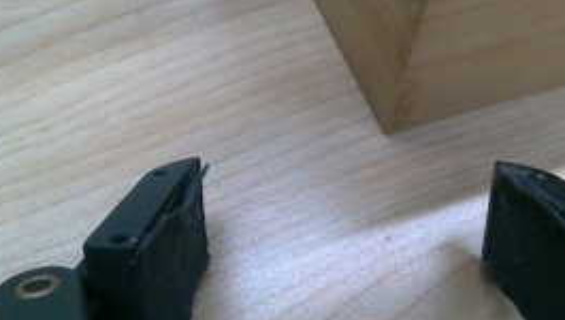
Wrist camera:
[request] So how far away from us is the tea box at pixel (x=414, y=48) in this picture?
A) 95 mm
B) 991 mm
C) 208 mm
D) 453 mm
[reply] A
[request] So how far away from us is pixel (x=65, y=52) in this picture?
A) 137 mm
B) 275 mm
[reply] A
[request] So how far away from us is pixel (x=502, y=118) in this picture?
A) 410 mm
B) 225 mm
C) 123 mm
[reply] C
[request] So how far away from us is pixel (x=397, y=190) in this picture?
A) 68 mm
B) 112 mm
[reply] B
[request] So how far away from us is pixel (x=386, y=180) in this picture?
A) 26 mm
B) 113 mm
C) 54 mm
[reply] B
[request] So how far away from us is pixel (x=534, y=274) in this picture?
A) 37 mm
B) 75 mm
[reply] B
